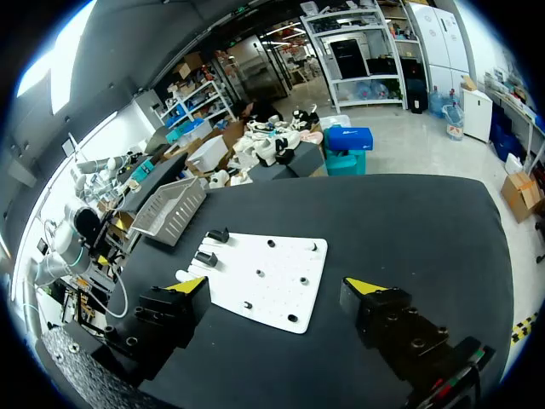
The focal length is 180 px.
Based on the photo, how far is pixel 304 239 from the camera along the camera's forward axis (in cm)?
31.0

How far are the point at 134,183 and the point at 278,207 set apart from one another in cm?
178.3

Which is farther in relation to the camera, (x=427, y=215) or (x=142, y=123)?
(x=142, y=123)

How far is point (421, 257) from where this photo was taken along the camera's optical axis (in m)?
0.20

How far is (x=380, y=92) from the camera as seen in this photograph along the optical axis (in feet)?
6.58

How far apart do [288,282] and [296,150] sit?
0.69 m

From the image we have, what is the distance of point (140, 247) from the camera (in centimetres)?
58.8

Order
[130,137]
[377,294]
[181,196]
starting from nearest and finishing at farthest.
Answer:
[377,294] < [181,196] < [130,137]

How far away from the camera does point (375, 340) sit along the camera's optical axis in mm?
51

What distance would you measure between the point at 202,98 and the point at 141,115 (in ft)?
6.76

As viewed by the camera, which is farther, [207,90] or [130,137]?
[130,137]

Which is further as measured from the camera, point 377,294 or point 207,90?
point 207,90

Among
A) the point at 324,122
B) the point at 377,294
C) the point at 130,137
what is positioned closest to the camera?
the point at 377,294

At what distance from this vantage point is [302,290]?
251 mm

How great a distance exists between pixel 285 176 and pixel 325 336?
2.165ft

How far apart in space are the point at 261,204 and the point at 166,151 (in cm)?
368.0

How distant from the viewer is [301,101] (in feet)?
11.81

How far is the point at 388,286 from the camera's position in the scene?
204 millimetres

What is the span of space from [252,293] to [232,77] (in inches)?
145.62

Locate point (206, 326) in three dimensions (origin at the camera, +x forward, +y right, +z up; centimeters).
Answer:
(27.1, -13.1, -21.2)

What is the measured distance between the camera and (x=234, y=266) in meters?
0.33

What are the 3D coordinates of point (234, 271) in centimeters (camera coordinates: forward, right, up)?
(32.4, -7.9, -11.0)

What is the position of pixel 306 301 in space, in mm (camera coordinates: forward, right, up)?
(238, 45, -127)
